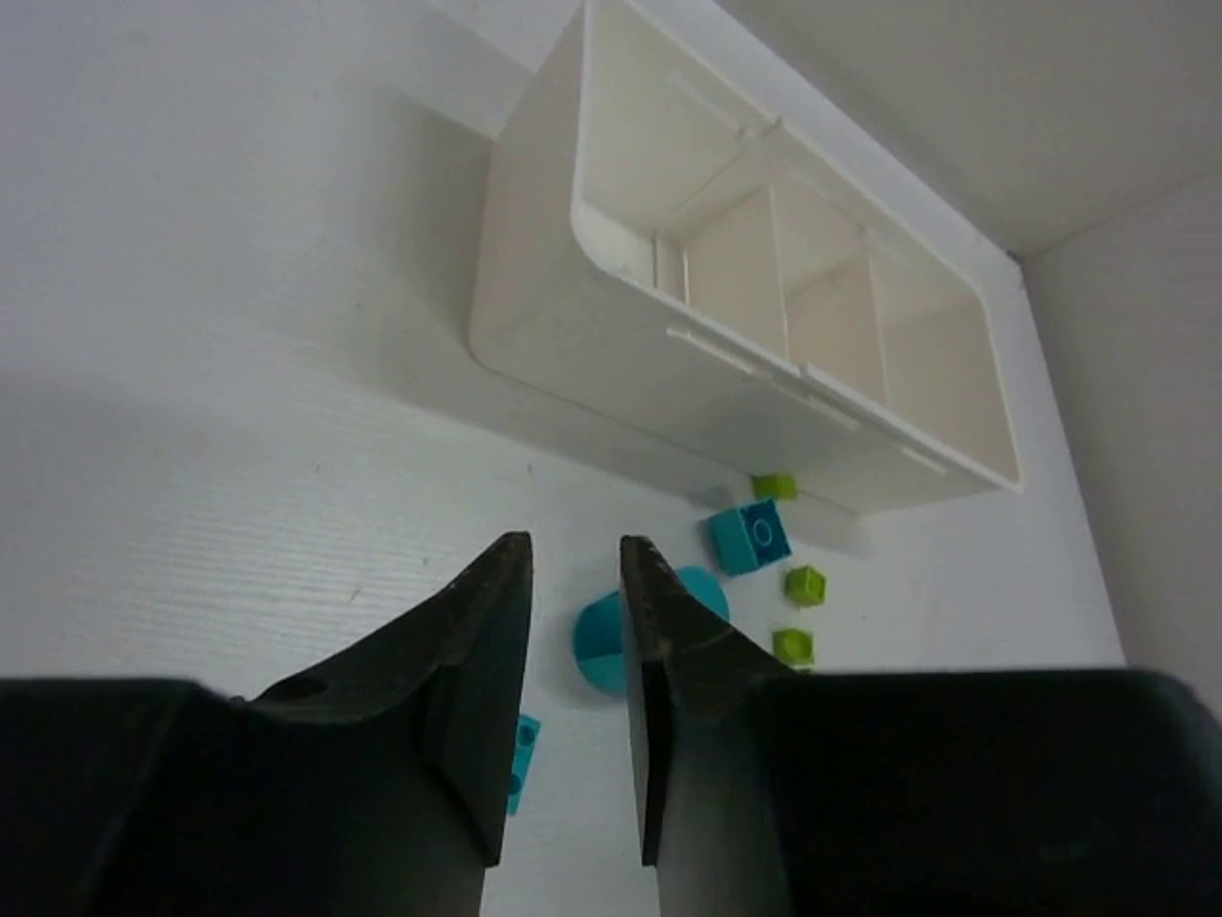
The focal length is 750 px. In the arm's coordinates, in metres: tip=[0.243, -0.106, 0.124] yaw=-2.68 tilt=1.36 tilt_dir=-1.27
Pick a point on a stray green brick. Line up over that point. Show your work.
Stray green brick: at (804, 581)
Going straight down, the gripper lands at: (353, 646)
Gap right in the image ~ 0.229 m
Gap up in the image ~ 0.058 m
Image right, in the arm's axes = (cos(yaw), sin(yaw)) = (cos(-2.68), sin(-2.68)) = (-0.895, -0.445)
Image up, in the arm's axes = (-sin(yaw), cos(yaw)) = (0.445, -0.895)
Move = gap right * image right + gap up * image up = 0.229 * (-0.895, -0.445) + 0.058 * (0.445, -0.895) = (-0.179, -0.154) m
Target = tip + move = (0.243, -0.106) + (-0.179, -0.154) = (0.064, -0.260) m
Distance to move = sqrt((-0.179)**2 + (-0.154)**2) = 0.236 m
Lined up before moving (within 0.02 m)? 0.236 >= 0.02, so no
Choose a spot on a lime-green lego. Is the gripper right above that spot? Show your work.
Lime-green lego: at (770, 486)
Going straight down, the gripper lands at: (353, 646)
Gap right in the image ~ 0.210 m
Gap up in the image ~ 0.108 m
Image right, in the arm's axes = (cos(yaw), sin(yaw)) = (cos(-2.68), sin(-2.68)) = (-0.895, -0.445)
Image up, in the arm's axes = (-sin(yaw), cos(yaw)) = (0.445, -0.895)
Move = gap right * image right + gap up * image up = 0.210 * (-0.895, -0.445) + 0.108 * (0.445, -0.895) = (-0.140, -0.190) m
Target = tip + move = (0.243, -0.106) + (-0.140, -0.190) = (0.103, -0.296) m
Distance to move = sqrt((-0.140)**2 + (-0.190)**2) = 0.236 m
Lined up (within 0.02 m)? 0.236 >= 0.02, so no
